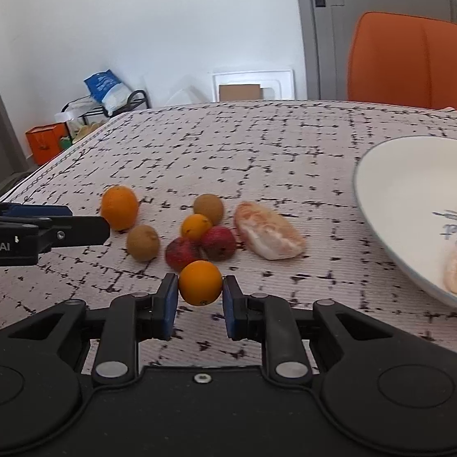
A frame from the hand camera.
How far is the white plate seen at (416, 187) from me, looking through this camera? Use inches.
~8.5 in
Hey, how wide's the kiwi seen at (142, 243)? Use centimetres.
~2.5 cm
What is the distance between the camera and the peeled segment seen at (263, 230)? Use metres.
~0.201 m
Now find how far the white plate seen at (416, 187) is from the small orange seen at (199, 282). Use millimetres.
~211 mm
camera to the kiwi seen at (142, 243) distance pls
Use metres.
~0.217 m
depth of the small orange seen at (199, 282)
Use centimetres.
~12.6 cm
